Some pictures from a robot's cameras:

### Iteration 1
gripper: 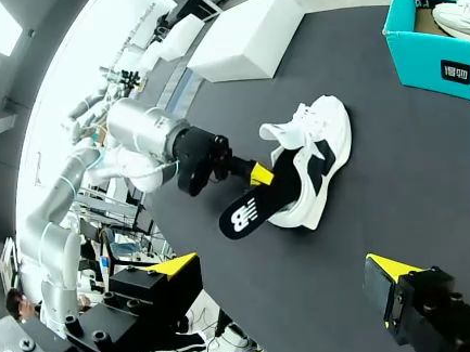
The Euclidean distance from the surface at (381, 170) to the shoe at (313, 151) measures 5.4 inches.

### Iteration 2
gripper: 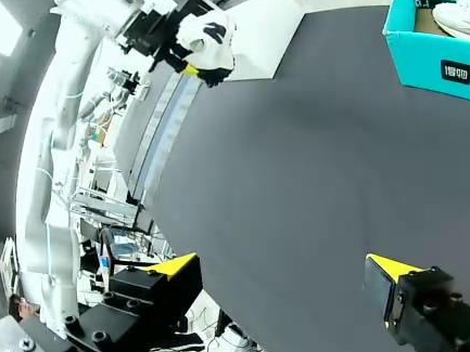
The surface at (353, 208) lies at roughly 15.0 inches from the camera.
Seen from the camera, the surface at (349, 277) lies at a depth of 13.8 inches.

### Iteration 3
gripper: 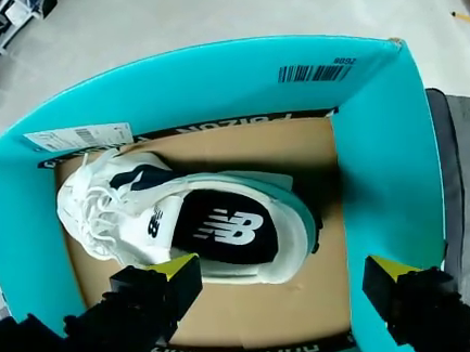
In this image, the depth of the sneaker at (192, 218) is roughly 7.9 inches.
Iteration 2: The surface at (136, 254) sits 87.3 inches from the camera.

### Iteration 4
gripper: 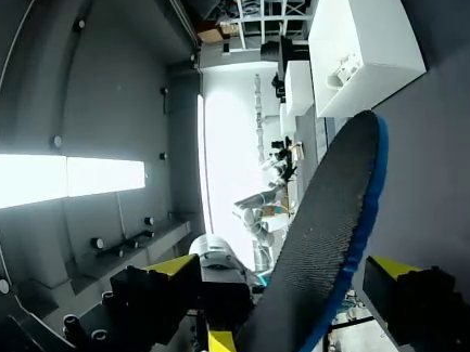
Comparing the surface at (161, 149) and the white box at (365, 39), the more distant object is the surface at (161, 149).
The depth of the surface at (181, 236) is 180.8 inches.
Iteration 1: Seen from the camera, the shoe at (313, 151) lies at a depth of 15.2 inches.
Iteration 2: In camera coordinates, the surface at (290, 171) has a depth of 20.3 inches.
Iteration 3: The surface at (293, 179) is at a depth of 9.0 inches.
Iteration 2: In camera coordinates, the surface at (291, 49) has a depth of 24.7 inches.
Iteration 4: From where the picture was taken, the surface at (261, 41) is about 169.1 inches away.
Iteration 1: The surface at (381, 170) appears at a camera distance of 14.0 inches.
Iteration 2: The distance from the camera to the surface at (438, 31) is 11.1 inches.
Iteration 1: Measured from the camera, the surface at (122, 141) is 18.3 inches away.
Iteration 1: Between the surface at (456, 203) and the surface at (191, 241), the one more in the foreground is the surface at (456, 203).
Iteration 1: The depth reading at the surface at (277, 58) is 24.9 inches.
